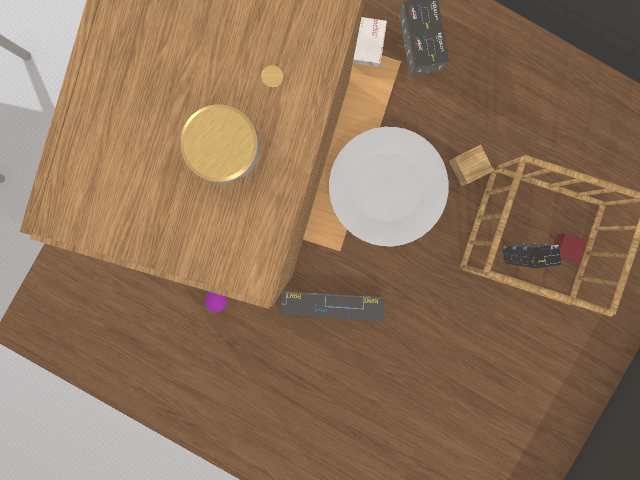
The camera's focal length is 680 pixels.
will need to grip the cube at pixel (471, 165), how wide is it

about 0.06 m

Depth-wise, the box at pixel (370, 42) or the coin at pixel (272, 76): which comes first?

the coin

